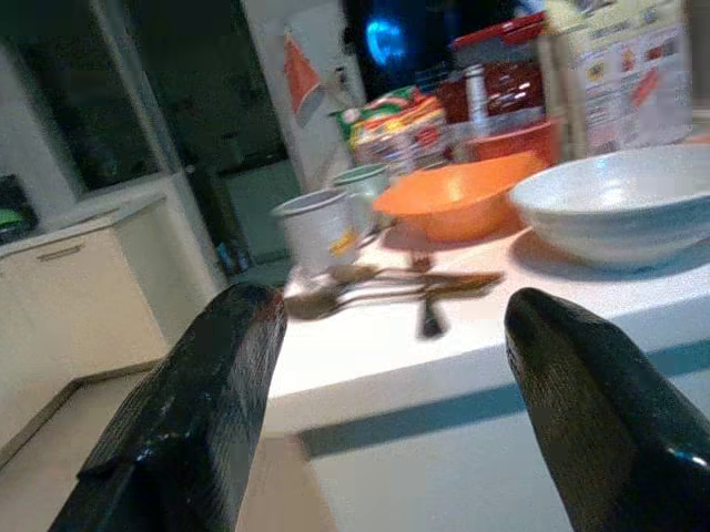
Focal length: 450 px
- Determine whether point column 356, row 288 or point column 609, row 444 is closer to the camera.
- Should be point column 609, row 444.
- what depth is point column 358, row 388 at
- Around 303 mm.
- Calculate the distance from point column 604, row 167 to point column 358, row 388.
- Just about 289 mm.
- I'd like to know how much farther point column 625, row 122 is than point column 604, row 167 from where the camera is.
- Roughly 160 mm.
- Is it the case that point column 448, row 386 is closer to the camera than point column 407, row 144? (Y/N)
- Y
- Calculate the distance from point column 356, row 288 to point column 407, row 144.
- roughly 306 mm
